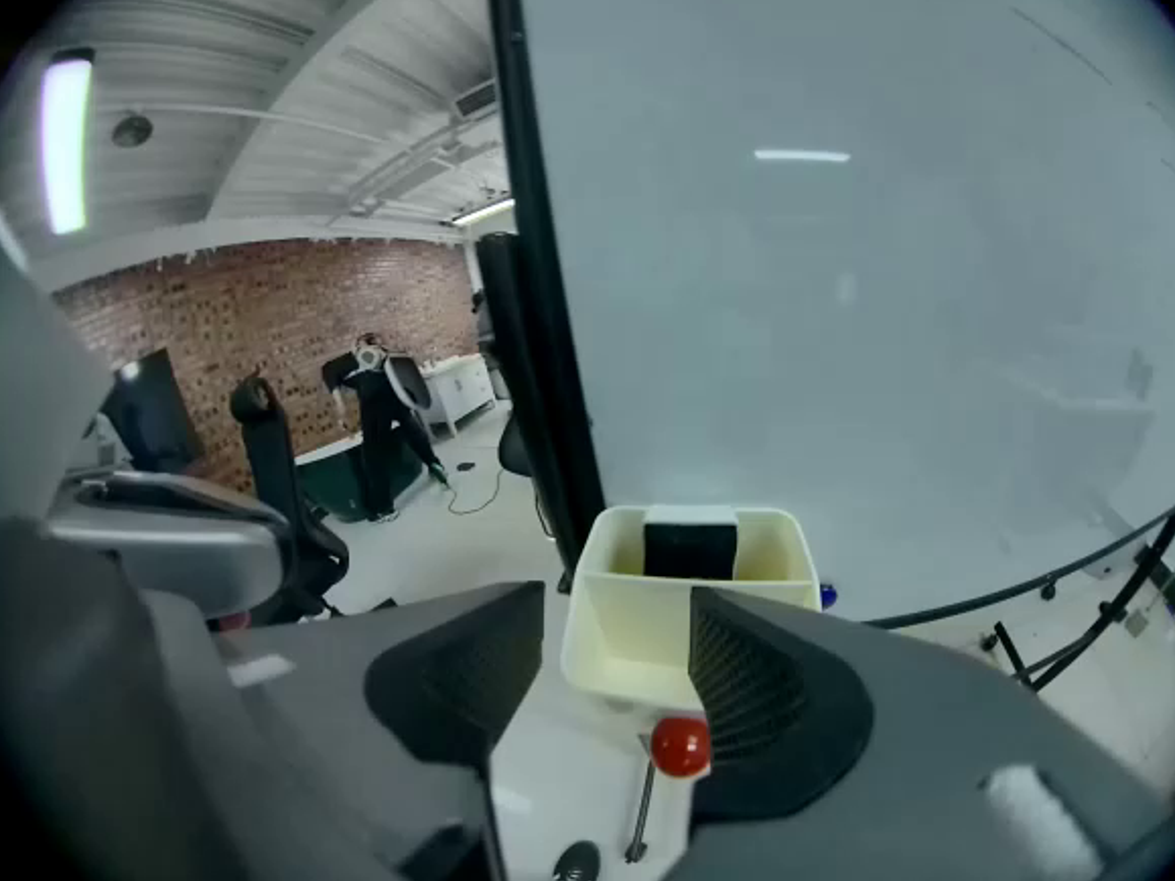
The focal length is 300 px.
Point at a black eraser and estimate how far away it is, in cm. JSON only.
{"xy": [690, 543], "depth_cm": 17.7}
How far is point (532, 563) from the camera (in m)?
1.592
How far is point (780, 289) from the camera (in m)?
0.126
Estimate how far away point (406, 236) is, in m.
3.204
